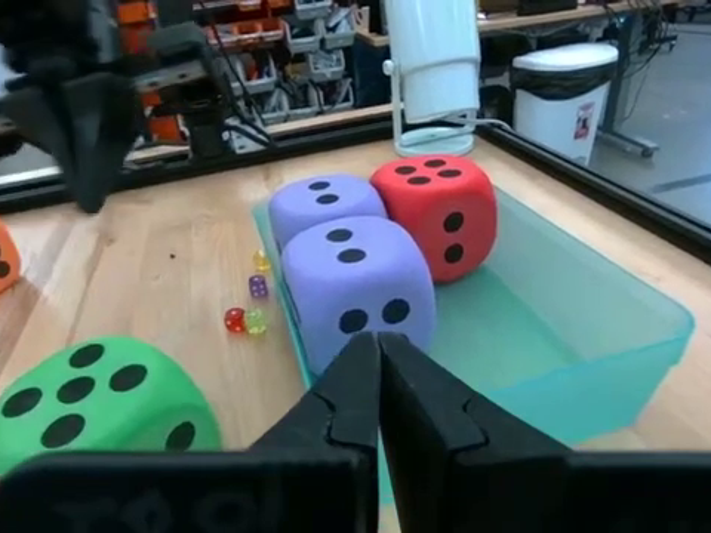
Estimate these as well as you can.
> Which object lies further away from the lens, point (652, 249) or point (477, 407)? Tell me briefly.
Comparing point (652, 249) with point (477, 407), the object at greater depth is point (652, 249).
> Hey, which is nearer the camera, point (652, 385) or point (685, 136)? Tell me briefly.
The nearer to the camera, of point (652, 385) and point (685, 136), is point (652, 385).
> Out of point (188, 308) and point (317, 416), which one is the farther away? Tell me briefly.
Ranking point (188, 308) and point (317, 416) by depth, the farther comes out as point (188, 308).
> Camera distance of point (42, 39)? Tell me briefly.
Point (42, 39) sits 27.4cm from the camera.
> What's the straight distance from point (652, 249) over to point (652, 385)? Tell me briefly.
The vector from point (652, 249) to point (652, 385) has a length of 19.8cm.
